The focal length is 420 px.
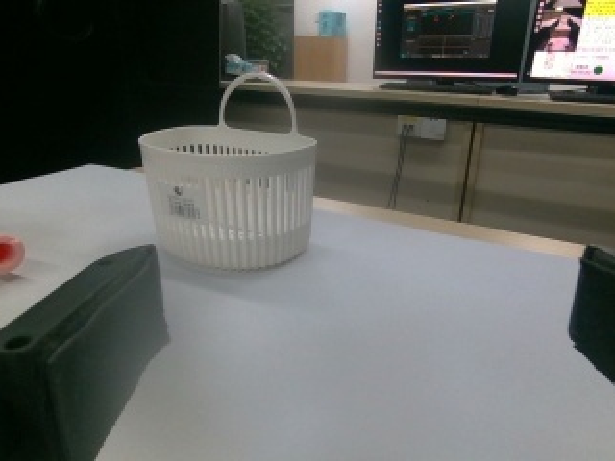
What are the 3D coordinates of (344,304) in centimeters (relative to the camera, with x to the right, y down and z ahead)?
(2.8, 5.5, 30.9)

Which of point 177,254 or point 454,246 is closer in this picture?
point 177,254

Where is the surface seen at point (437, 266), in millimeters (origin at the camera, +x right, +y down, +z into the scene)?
(116, 32, 367)

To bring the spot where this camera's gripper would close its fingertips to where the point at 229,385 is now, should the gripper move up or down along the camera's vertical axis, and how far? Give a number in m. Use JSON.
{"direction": "down", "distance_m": 0.080}

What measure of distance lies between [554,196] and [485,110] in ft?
1.228

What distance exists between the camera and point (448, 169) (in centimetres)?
147.2

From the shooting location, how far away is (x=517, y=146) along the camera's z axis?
135.5 cm

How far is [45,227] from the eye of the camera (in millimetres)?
447

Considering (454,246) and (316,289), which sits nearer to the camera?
(316,289)

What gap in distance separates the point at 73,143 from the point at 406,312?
1.297 meters

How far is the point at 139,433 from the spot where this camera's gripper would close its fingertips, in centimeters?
16.2

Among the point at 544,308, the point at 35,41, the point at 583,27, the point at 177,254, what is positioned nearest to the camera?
the point at 544,308

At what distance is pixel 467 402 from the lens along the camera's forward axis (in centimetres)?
21.9

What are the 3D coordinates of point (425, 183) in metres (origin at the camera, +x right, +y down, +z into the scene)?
(0.438, -0.174, 1.526)

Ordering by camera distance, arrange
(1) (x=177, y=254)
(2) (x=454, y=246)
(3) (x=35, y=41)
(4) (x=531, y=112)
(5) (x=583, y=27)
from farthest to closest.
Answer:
1. (5) (x=583, y=27)
2. (4) (x=531, y=112)
3. (3) (x=35, y=41)
4. (2) (x=454, y=246)
5. (1) (x=177, y=254)

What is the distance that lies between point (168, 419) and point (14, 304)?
0.581 ft

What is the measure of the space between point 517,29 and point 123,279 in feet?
5.946

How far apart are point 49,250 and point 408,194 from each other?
1.340m

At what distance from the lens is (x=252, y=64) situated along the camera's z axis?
2138 mm

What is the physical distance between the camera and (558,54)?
1459 mm

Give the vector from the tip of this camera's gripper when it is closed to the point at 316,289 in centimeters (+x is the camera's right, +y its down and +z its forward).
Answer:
(-0.7, 4.0, 21.9)

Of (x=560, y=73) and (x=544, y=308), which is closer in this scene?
(x=544, y=308)

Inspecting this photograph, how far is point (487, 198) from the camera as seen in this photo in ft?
4.794

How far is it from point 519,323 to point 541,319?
17mm

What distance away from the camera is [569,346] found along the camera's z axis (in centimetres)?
25.8

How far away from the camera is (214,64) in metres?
1.370

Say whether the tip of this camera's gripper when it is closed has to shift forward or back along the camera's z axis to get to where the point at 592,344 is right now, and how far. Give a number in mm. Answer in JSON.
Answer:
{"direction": "back", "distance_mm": 32}
